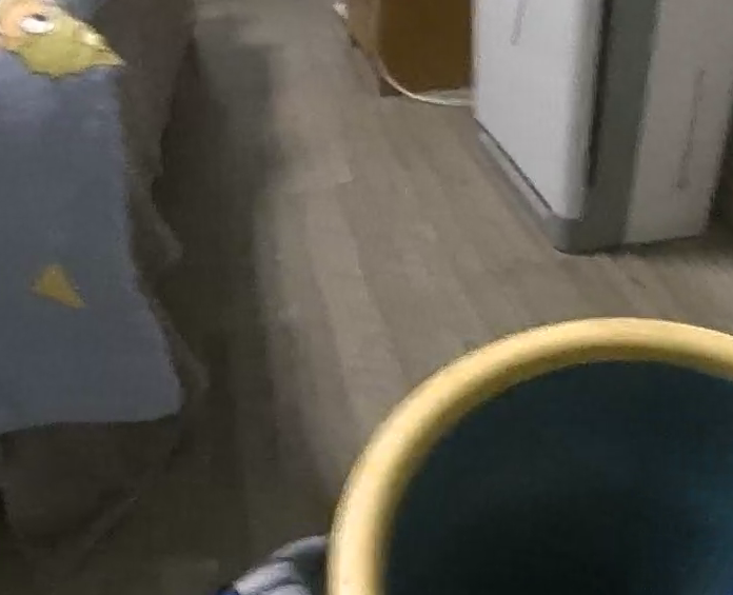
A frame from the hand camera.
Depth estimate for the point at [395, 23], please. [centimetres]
around 121.3 cm
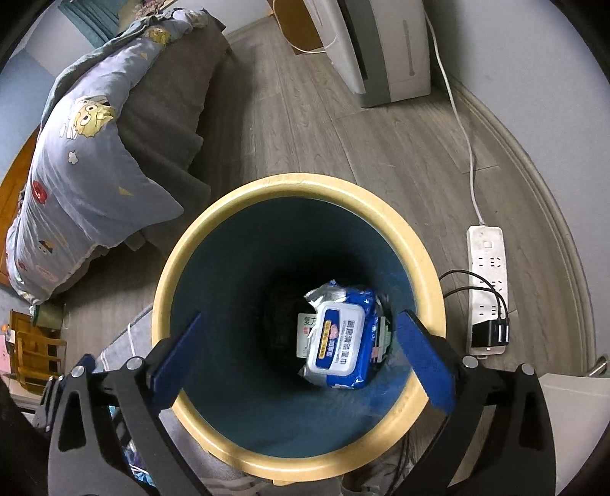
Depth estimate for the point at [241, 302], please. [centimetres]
around 30.7 cm
